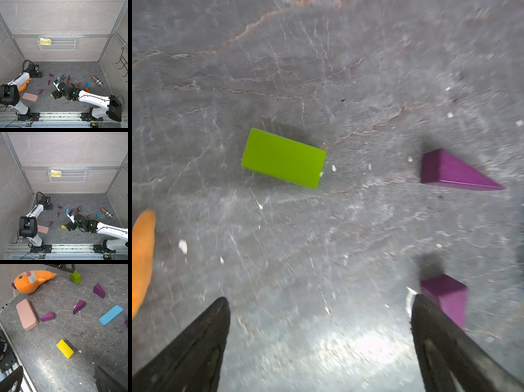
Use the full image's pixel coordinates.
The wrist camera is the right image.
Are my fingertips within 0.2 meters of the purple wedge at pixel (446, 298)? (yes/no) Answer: Yes.
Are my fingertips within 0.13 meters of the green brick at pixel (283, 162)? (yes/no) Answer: Yes.
